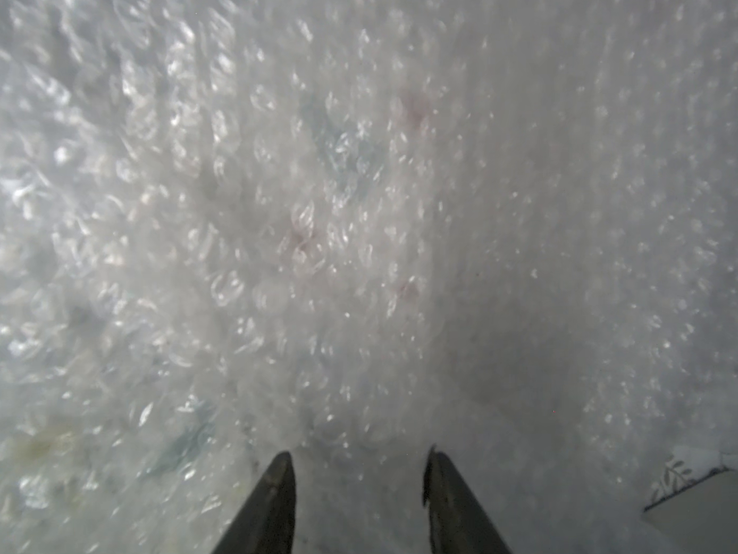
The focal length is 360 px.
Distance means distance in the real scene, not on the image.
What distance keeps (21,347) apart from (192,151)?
60mm

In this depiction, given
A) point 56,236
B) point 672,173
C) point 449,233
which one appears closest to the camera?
point 56,236

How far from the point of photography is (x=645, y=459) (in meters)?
0.159

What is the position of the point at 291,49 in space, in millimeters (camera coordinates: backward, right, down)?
(-94, -21, -56)

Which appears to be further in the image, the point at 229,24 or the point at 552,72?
the point at 552,72

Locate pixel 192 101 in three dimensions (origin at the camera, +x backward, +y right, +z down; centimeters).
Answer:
(-8.9, -4.4, -4.1)

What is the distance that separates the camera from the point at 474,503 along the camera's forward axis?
7.4 cm

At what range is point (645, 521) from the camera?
0.536 feet

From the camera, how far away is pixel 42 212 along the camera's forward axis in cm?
8.3

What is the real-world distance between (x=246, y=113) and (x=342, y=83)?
1.07 inches

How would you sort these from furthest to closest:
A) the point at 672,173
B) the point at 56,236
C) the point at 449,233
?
the point at 672,173 > the point at 449,233 > the point at 56,236

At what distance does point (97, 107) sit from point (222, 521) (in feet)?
0.361

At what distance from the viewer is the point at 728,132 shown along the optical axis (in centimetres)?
14.9

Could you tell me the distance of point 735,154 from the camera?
15.2 cm

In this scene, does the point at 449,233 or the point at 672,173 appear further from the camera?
the point at 672,173

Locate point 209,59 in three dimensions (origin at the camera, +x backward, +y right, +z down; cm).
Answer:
(-8.9, -4.0, -5.1)

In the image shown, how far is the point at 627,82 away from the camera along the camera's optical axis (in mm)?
129

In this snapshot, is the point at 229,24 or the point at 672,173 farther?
the point at 672,173

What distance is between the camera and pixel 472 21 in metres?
0.108

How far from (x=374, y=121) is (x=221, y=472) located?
0.345 feet

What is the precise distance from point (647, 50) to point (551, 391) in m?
0.122

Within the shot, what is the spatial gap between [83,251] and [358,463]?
9.6 centimetres

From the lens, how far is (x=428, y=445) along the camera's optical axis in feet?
0.413
